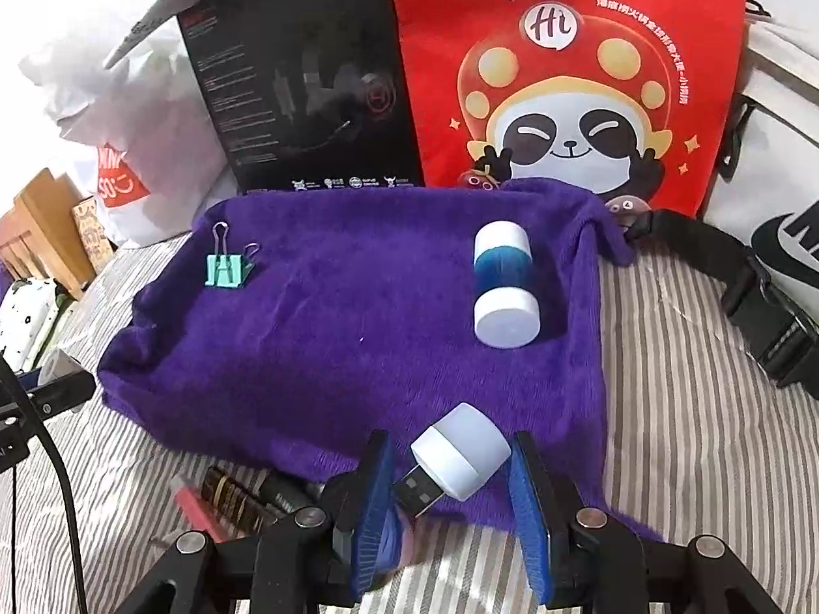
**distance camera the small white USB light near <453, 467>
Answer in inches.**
Approx. 4.2 in.

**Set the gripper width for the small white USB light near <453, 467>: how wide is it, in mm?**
Approx. 22 mm.

